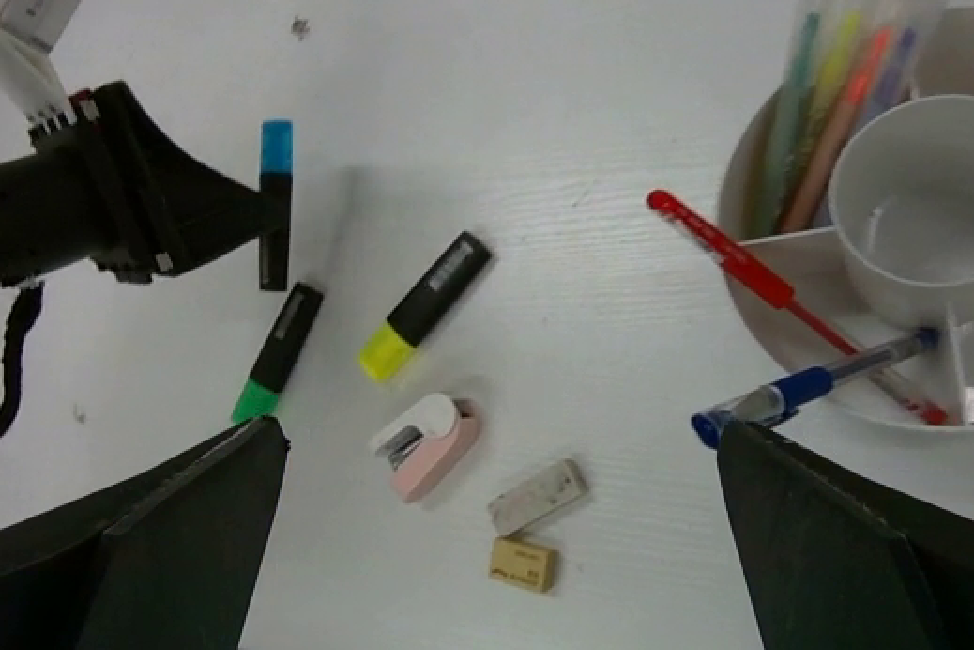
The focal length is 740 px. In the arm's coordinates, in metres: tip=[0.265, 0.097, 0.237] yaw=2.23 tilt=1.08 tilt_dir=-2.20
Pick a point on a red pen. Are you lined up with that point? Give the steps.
Red pen: pixel (738, 263)
Spot straight below the gripper: (730, 441)
Error right in the image ≈ 0.025 m
Error up in the image ≈ 0.064 m
Image right, in the arm's axes = (cos(yaw), sin(yaw)) = (cos(2.23), sin(2.23)) = (-0.612, 0.790)
Image up, in the arm's axes = (-sin(yaw), cos(yaw)) = (-0.790, -0.612)
Move = error right · image right + error up · image up = 0.025 · (-0.612, 0.790) + 0.064 · (-0.790, -0.612) = (-0.066, -0.019) m
New position = tip + move = (0.265, 0.097) + (-0.066, -0.019) = (0.199, 0.078) m
Length of the move = √((-0.066)² + (-0.019)²) = 0.069 m
Lined up (within 0.02 m)? 0.069 ≥ 0.02, so no
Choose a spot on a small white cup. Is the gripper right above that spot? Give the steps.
Small white cup: pixel (943, 192)
Spot straight below the gripper: (730, 441)
Error right in the image ≈ 0.097 m
Error up in the image ≈ 0.102 m
Image right, in the arm's axes = (cos(yaw), sin(yaw)) = (cos(2.23), sin(2.23)) = (-0.612, 0.790)
Image up, in the arm's axes = (-sin(yaw), cos(yaw)) = (-0.790, -0.612)
Move = error right · image right + error up · image up = 0.097 · (-0.612, 0.790) + 0.102 · (-0.790, -0.612) = (-0.140, 0.014) m
New position = tip + move = (0.265, 0.097) + (-0.140, 0.014) = (0.125, 0.111) m
Length of the move = √((-0.140)² + 0.014²) = 0.141 m
Lined up (within 0.02 m)? 0.141 ≥ 0.02, so no
